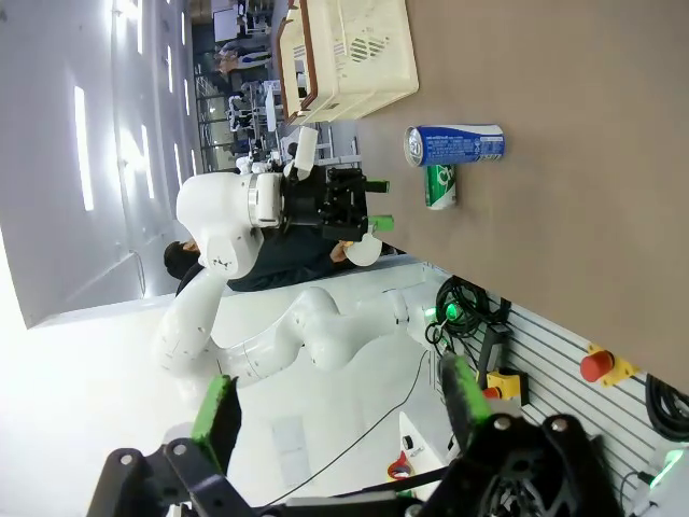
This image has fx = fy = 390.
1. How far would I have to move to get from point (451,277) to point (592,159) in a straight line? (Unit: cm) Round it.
around 57 centimeters
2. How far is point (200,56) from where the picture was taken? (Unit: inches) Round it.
around 218 inches
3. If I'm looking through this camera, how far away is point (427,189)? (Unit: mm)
around 640 millimeters
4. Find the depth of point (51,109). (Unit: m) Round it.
around 2.17 meters
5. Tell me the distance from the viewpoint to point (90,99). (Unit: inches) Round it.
around 112 inches
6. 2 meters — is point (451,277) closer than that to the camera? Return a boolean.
true
